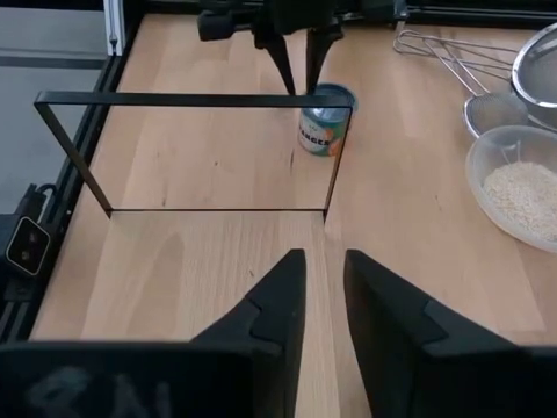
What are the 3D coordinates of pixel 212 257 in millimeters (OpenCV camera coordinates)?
(-57, 42, 328)

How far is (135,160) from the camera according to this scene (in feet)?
1.45

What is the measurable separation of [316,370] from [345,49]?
46.8 centimetres

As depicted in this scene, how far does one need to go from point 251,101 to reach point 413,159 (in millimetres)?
280

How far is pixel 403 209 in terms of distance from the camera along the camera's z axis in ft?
1.35

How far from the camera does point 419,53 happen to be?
56.0 centimetres

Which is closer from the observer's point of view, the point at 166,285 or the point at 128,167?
the point at 166,285

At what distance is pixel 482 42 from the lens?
22.79 inches

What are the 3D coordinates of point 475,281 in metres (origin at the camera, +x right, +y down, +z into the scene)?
(0.197, 0.073, 0.368)

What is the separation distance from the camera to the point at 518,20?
587mm

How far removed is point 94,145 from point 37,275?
0.18 meters

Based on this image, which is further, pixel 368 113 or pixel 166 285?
pixel 368 113

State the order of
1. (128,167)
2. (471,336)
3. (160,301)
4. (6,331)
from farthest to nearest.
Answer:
(128,167) → (6,331) → (160,301) → (471,336)

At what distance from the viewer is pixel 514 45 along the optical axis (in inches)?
22.61

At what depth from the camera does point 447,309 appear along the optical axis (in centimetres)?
7.0

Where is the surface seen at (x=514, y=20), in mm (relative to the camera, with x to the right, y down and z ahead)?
(382, -305, 587)

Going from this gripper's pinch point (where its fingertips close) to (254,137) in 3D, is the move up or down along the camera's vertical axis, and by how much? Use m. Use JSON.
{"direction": "up", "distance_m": 0.107}

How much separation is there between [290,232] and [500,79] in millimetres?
421

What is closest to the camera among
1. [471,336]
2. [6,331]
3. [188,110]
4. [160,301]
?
[471,336]

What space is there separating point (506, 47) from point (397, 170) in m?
0.33

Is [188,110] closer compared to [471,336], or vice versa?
[471,336]

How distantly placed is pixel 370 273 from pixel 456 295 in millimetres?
319

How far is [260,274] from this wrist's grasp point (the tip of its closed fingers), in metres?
0.22

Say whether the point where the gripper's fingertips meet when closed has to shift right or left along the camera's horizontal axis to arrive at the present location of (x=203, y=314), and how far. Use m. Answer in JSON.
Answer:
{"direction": "left", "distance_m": 0.073}

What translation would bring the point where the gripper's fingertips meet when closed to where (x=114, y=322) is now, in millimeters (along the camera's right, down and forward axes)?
(-142, 70, 186)

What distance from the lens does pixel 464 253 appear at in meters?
0.39

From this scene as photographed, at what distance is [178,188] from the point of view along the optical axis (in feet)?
1.38
